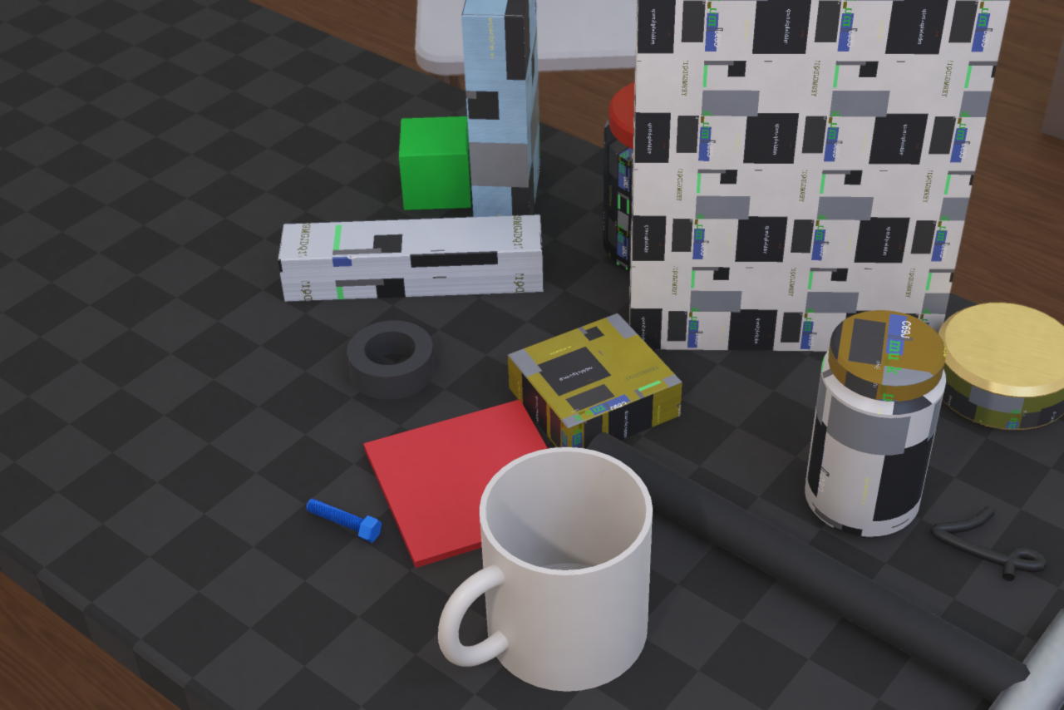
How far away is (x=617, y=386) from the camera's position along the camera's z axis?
895 mm

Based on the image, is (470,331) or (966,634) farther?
(470,331)

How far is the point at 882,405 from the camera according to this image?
0.77 m

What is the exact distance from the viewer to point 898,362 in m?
0.77

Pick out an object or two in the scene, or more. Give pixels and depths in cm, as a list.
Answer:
- tile [448, 475]: 87.6 cm
- jar [874, 422]: 77.6 cm

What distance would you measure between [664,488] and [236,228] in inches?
15.79

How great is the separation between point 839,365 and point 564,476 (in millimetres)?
153

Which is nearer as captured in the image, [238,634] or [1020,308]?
[238,634]

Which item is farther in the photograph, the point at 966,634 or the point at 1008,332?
the point at 1008,332

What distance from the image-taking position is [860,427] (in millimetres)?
782

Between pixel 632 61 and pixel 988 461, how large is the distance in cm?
122.2

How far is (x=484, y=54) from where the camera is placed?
3.157 ft

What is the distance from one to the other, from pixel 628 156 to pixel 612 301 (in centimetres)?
10.0

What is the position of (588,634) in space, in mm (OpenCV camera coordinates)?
(28, 137, 739)

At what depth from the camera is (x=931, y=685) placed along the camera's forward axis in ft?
2.51

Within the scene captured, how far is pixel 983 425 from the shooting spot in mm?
901

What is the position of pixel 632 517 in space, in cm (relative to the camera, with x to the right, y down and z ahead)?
(5.2, 8.3, 77.1)

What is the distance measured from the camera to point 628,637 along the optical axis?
75.9 cm
